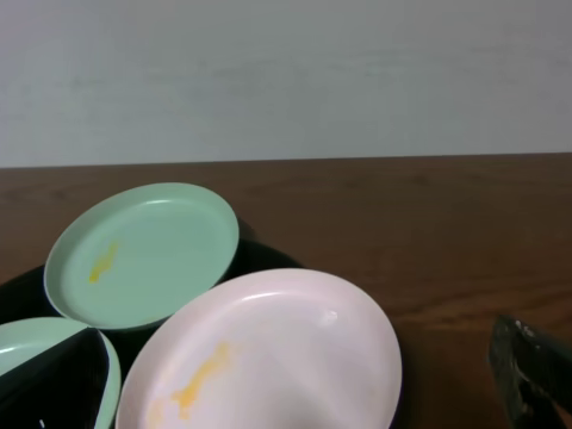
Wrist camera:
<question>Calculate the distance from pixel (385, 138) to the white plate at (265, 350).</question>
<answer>39.8cm</answer>
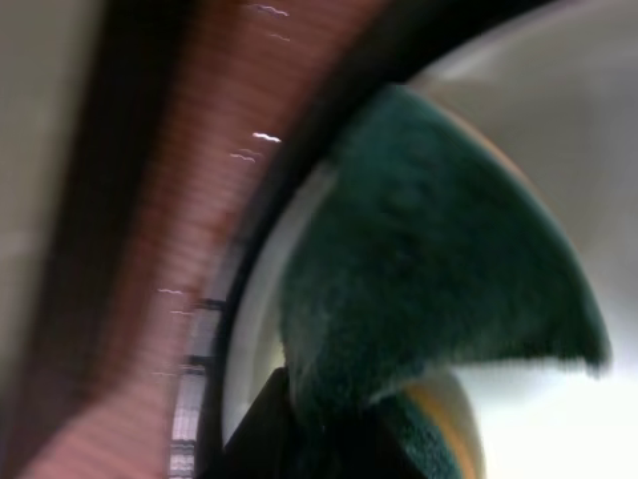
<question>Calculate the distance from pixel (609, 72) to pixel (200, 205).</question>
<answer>10.1cm</answer>
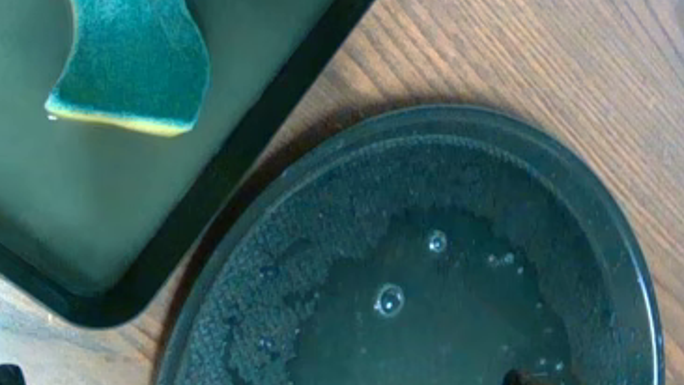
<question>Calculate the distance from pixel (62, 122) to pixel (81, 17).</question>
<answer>4.9cm</answer>
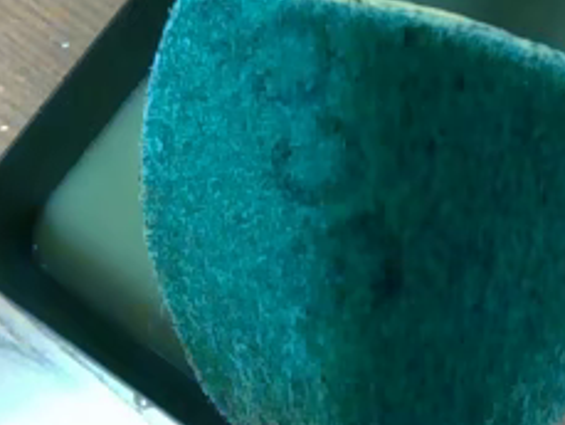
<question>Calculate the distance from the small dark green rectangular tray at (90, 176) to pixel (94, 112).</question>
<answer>2.3cm</answer>
